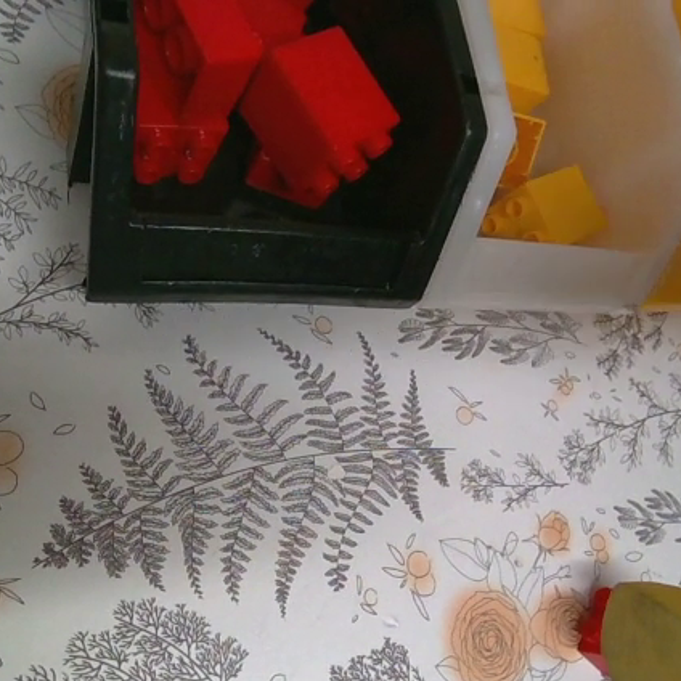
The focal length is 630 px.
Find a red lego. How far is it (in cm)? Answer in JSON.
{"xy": [318, 113], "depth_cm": 19.8}
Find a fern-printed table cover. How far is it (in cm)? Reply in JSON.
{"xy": [251, 537], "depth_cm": 21.7}
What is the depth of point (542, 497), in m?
0.273
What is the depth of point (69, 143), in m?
0.207
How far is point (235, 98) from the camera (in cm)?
20.1
